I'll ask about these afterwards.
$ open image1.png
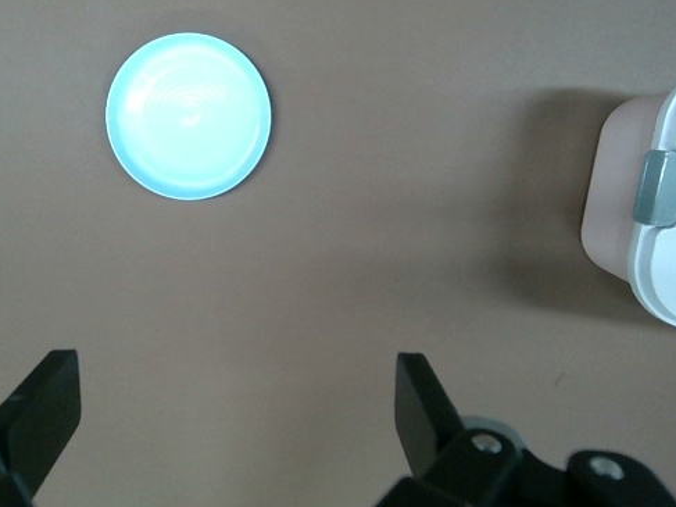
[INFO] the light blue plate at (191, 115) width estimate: 189 mm
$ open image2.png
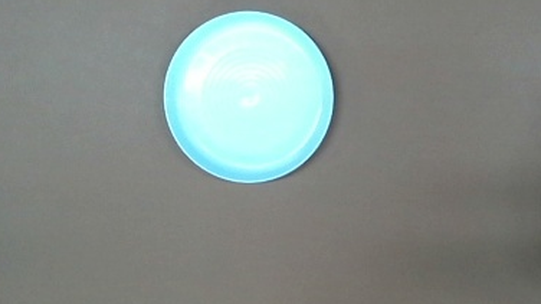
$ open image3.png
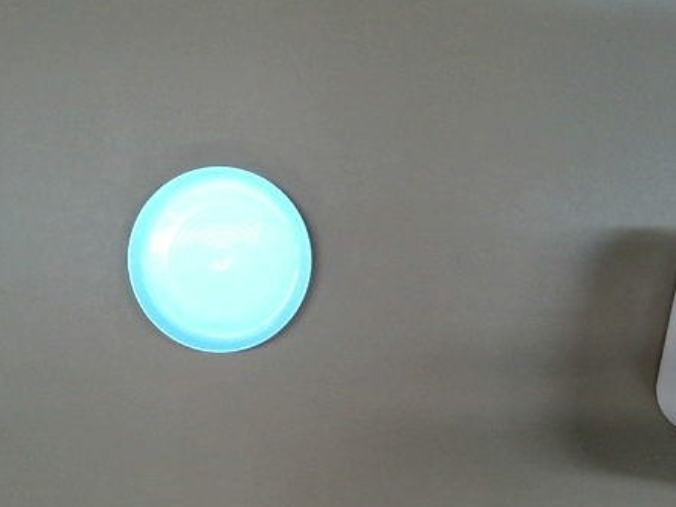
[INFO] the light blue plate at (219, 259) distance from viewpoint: 611 mm
